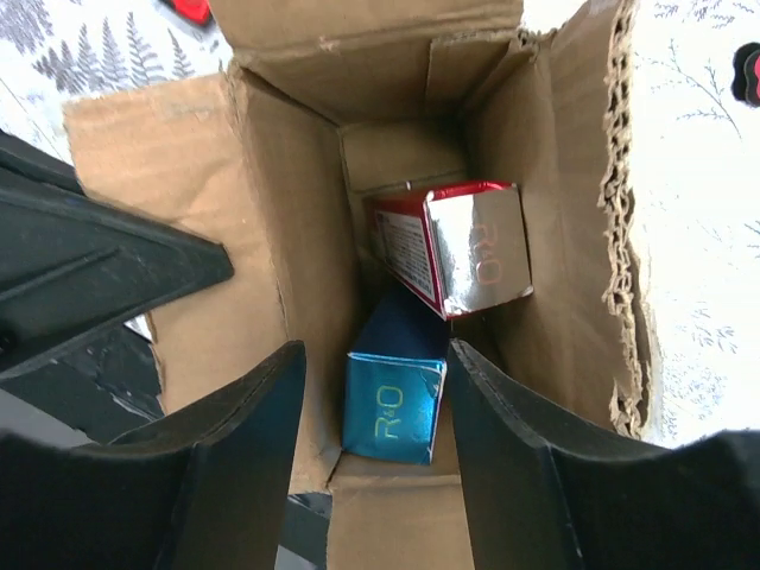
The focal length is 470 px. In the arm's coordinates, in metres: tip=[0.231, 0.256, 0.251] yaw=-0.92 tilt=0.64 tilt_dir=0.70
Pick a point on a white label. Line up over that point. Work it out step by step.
White label: at (401, 232)
Going straight down, the gripper lands at: (391, 245)
Gap right in the image ≈ 0.008 m
Gap up in the image ≈ 0.028 m
Image right, in the arm's axes = (cos(yaw), sin(yaw)) = (cos(-0.92), sin(-0.92)) = (0.606, -0.796)
Image up, in the arm's axes = (-sin(yaw), cos(yaw)) = (0.796, 0.606)
Move = gap right × image right + gap up × image up = 0.008 × (0.606, -0.796) + 0.028 × (0.796, 0.606) = (0.027, 0.011) m
New position = tip + move = (0.231, 0.256) + (0.027, 0.011) = (0.258, 0.267) m
Distance to move = √(0.027² + 0.011²) = 0.029 m
Lined up before moving (within 0.02 m)? 0.029 ≥ 0.02, so no
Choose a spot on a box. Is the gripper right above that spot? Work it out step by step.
Box: at (449, 240)
Going straight down, the gripper lands at: (391, 245)
Gap right in the image ≈ 0.026 m
Gap up in the image ≈ 0.031 m
Image right, in the arm's axes = (cos(yaw), sin(yaw)) = (cos(-0.92), sin(-0.92)) = (0.606, -0.796)
Image up, in the arm's axes = (-sin(yaw), cos(yaw)) = (0.796, 0.606)
Move = gap right × image right + gap up × image up = 0.026 × (0.606, -0.796) + 0.031 × (0.796, 0.606) = (0.040, -0.002) m
New position = tip + move = (0.231, 0.256) + (0.040, -0.002) = (0.271, 0.254) m
Distance to move = √(0.040² + (-0.002)²) = 0.040 m
Lined up (within 0.02 m)? 0.040 ≥ 0.02, so no
